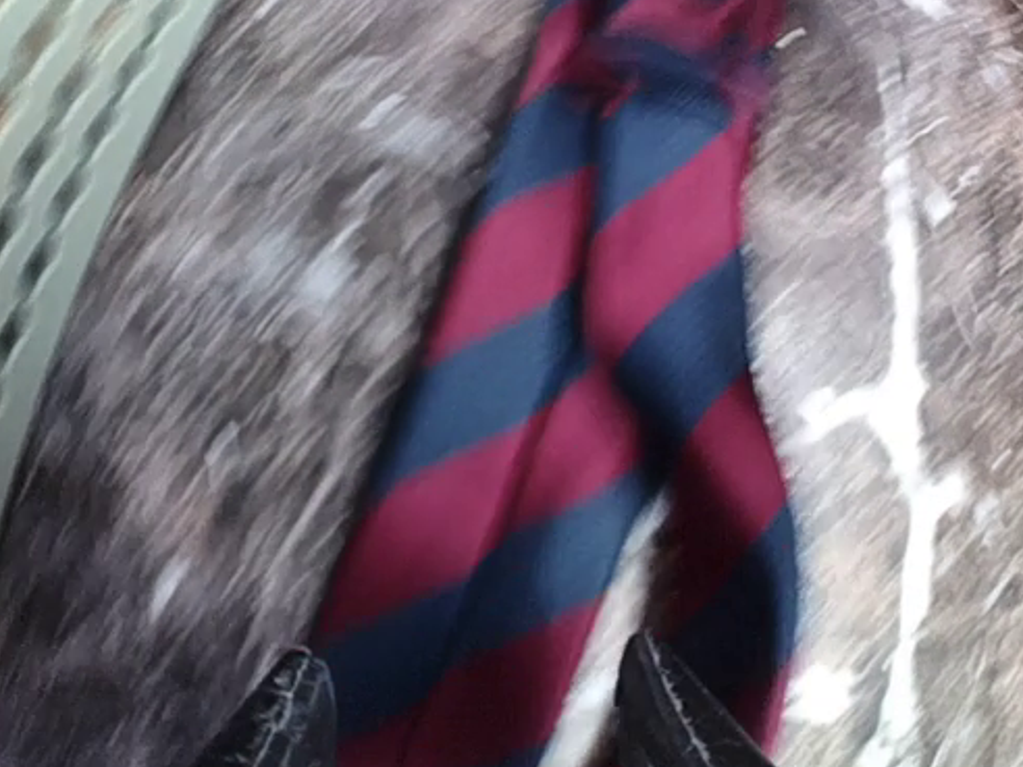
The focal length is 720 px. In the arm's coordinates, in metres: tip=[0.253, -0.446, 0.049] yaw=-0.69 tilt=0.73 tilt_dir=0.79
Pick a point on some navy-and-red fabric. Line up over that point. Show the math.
Navy-and-red fabric: at (583, 383)
Where the gripper would land: (464, 648)
Gap right in the picture ≈ 0.023 m
Gap up in the picture ≈ 0.049 m
Picture right, in the arm's axes = (cos(yaw), sin(yaw)) = (cos(-0.69), sin(-0.69)) = (0.771, -0.637)
Picture up, in the arm's axes = (-sin(yaw), cos(yaw)) = (0.637, 0.771)
Move = gap right × picture right + gap up × picture up = 0.023 × (0.771, -0.637) + 0.049 × (0.637, 0.771) = (0.049, 0.023) m
Target = tip + move = (0.253, -0.446) + (0.049, 0.023) = (0.302, -0.423) m
Distance to move = √(0.049² + 0.023²) = 0.054 m
Lined up before the move (within 0.02 m)? 0.054 ≥ 0.02, so no
